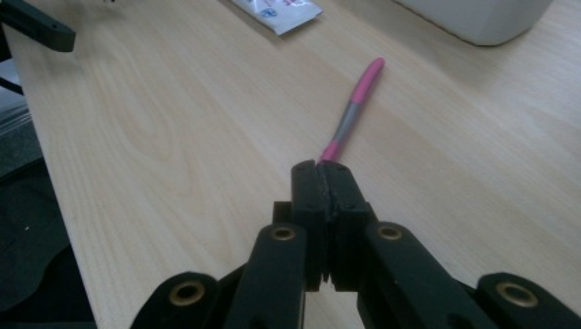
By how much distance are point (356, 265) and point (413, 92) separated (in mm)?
152

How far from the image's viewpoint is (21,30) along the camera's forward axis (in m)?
0.211

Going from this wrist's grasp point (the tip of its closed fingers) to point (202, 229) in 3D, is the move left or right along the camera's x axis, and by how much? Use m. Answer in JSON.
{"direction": "left", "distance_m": 0.054}

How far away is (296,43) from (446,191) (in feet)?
0.491

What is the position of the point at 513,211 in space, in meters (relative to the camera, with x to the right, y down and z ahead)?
(0.112, 0.024, 0.148)

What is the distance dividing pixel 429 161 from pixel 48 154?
234mm

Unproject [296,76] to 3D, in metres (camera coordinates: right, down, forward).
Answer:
(0.005, -0.062, 0.209)

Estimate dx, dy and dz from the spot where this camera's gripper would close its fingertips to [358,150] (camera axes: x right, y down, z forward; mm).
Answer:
(31, -15, 61)

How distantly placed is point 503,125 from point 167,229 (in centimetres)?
20.0

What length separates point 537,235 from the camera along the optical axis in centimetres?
14.1

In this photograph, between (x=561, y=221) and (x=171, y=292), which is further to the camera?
(x=561, y=221)

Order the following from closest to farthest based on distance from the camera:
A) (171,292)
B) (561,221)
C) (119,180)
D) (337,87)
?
(171,292) → (561,221) → (119,180) → (337,87)

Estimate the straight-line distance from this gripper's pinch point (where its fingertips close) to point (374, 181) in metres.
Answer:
0.062

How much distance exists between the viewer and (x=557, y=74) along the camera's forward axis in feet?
0.633

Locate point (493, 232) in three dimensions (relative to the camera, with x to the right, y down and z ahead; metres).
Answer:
(0.099, 0.033, 0.143)

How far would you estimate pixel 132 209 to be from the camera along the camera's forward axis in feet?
0.538

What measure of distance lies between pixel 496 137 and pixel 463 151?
0.023 meters

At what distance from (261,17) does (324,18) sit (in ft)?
0.170

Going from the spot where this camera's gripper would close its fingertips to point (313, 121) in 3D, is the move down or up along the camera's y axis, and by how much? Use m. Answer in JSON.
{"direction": "up", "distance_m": 0.033}

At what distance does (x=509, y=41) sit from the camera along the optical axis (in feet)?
0.697

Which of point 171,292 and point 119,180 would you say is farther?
point 119,180

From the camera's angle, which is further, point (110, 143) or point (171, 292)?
point (110, 143)

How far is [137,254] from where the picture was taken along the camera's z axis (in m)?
0.150

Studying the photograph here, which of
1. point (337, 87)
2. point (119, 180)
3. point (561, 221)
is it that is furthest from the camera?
point (337, 87)

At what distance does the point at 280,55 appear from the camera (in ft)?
0.726

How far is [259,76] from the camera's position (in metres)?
0.211

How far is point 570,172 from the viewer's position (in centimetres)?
15.7
